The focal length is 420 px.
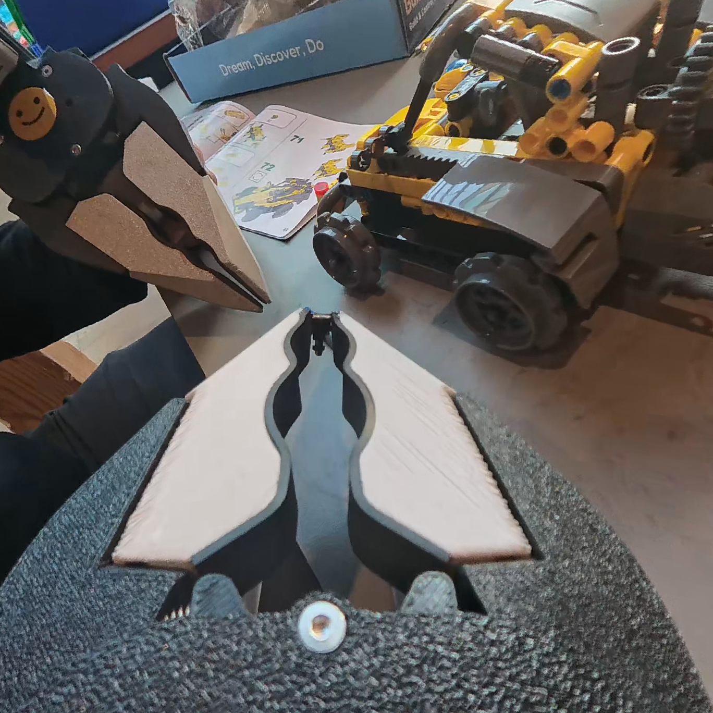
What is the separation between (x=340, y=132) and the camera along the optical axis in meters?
0.33

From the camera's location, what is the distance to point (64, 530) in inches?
2.48

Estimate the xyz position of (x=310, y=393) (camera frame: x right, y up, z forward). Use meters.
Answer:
(-0.021, -0.016, 0.179)

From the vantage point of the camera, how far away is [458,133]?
169mm

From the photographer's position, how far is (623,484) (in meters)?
0.12

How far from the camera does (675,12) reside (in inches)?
4.83

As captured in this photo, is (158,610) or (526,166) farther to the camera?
(526,166)

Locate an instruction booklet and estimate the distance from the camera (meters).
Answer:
[269, 167], 0.329 meters

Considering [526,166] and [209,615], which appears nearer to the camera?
[209,615]

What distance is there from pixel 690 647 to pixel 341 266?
0.16 m

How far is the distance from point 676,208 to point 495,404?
0.07m

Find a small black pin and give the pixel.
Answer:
(319,337)

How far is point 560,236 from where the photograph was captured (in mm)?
110

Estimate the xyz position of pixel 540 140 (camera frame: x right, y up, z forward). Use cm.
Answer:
(5.4, 6.4, 12.9)

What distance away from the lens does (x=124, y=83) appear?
19.1cm

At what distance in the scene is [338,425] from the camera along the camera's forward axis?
6.47 inches

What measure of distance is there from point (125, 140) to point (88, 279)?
13.0cm

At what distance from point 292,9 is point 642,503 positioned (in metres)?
0.51
